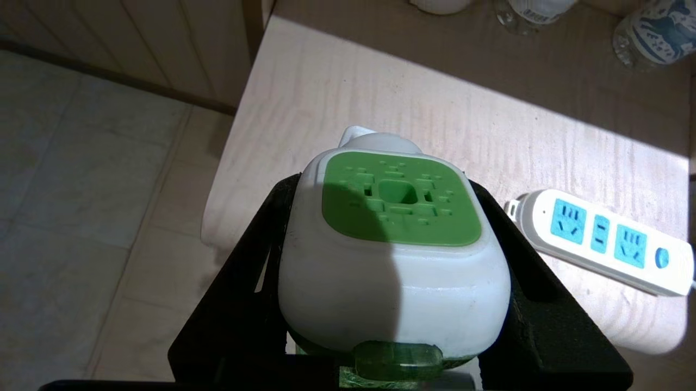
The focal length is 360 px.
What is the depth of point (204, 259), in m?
1.008
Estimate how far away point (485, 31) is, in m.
0.368
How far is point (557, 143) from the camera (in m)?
0.356
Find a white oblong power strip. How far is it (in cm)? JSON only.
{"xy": [604, 241], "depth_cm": 31.0}
